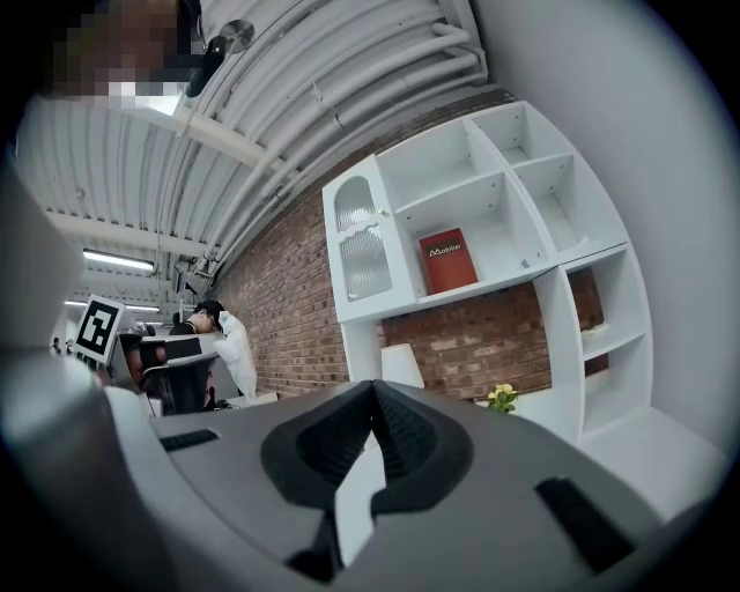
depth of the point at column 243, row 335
~0.192 m

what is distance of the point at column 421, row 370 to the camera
~0.795 m

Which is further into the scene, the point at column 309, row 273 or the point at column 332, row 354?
The point at column 309, row 273

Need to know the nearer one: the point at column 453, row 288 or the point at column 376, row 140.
The point at column 453, row 288

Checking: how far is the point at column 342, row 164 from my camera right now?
~1.277 m

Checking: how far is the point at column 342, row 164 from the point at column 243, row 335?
~1.574 m

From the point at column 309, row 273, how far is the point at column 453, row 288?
~1.033 m

